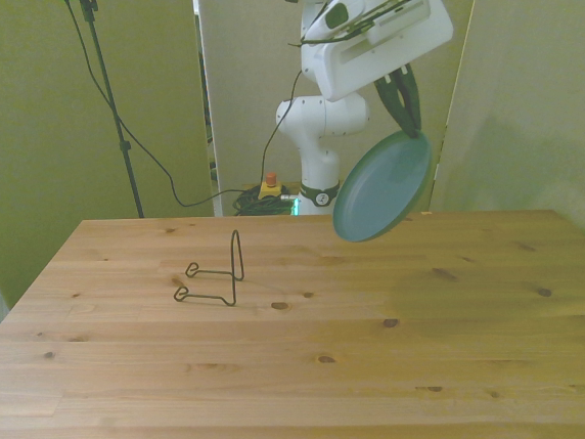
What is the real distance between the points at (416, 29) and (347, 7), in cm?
10.9
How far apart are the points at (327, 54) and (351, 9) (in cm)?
5.8
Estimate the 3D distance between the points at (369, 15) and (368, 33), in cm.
2.2
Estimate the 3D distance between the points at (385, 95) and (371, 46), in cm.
6.8
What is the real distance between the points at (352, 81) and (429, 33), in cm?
12.5
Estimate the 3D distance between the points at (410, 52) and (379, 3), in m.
0.082
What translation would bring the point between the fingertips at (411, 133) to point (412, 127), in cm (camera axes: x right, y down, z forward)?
-0.4, -0.5, -1.3
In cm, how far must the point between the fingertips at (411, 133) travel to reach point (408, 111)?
3.5
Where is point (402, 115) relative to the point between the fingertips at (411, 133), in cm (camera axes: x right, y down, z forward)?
-2.1, -2.1, -2.0
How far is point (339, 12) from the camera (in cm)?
50.7
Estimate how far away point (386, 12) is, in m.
0.519
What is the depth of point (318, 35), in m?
0.514
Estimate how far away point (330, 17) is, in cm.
50.7
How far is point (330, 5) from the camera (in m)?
0.534
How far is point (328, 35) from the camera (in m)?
0.512
